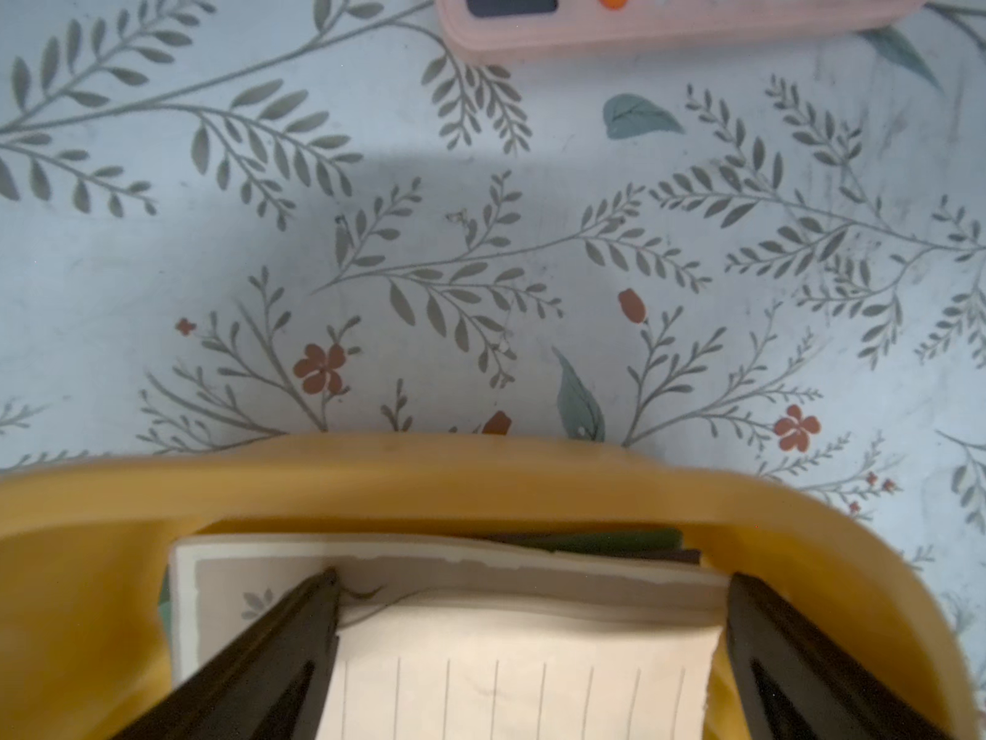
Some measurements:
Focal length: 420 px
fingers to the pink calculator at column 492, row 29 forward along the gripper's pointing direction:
5.4 centimeters
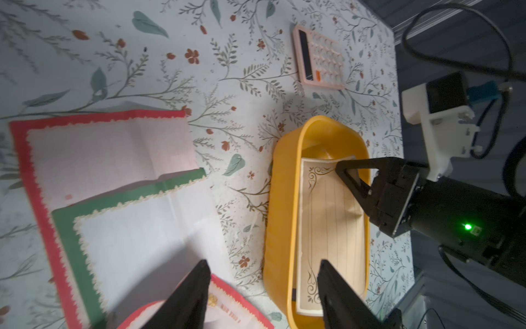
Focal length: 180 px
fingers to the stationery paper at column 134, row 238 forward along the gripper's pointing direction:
5.6 centimeters
